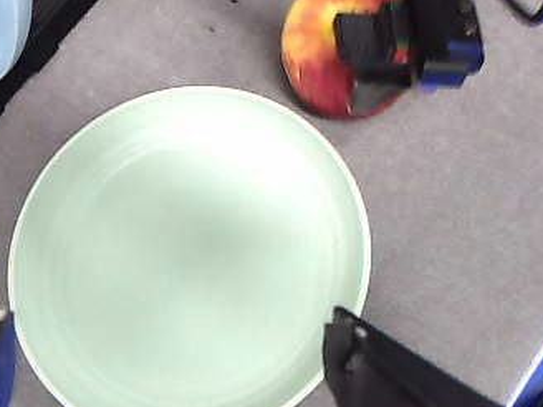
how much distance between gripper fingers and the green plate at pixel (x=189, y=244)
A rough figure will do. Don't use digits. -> thirty centimetres
